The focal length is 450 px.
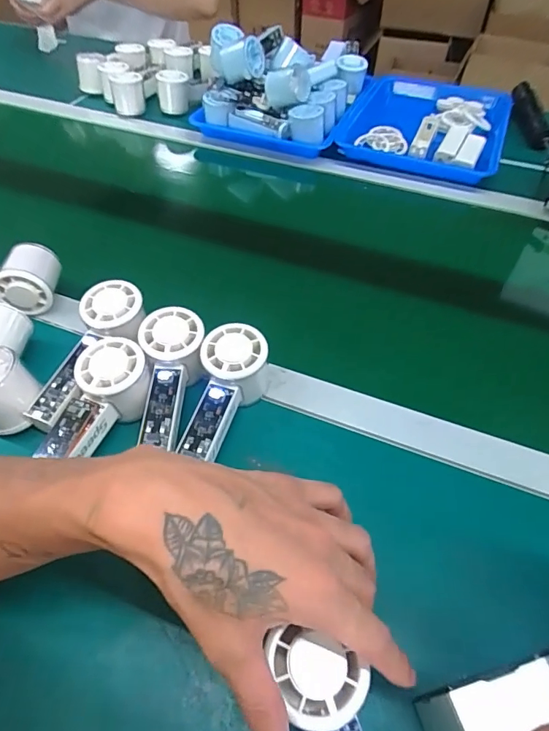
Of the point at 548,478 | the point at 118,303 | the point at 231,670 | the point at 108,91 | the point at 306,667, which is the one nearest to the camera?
the point at 231,670

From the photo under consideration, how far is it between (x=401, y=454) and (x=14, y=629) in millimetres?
320

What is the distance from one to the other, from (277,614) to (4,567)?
0.510 feet

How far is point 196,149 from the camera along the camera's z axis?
0.80 m

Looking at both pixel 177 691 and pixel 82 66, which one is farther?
pixel 82 66

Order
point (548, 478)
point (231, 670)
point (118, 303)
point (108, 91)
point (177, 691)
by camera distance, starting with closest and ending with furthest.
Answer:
1. point (231, 670)
2. point (177, 691)
3. point (548, 478)
4. point (118, 303)
5. point (108, 91)

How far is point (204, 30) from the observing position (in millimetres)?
1100

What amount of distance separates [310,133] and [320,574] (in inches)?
28.17

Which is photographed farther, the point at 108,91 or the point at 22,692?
the point at 108,91

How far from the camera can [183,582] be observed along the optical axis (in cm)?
19.9

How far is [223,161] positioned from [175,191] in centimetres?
20.8

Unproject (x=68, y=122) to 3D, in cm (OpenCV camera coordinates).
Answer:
(-40.7, -48.2, 89.7)

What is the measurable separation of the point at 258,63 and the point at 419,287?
0.47 m

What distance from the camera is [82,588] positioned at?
1.056 ft

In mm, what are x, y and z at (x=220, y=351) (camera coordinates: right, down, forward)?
(-47, -12, 389)

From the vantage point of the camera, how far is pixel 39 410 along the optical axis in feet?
1.25

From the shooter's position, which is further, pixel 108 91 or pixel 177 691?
pixel 108 91

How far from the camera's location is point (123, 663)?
11.62 inches

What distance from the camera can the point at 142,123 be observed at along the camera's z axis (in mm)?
848

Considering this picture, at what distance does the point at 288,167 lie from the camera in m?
0.75

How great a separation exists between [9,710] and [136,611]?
0.09 metres

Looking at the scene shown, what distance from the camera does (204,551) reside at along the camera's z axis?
202 mm

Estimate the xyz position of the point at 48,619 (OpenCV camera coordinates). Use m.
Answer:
(-0.155, 0.175, 0.312)
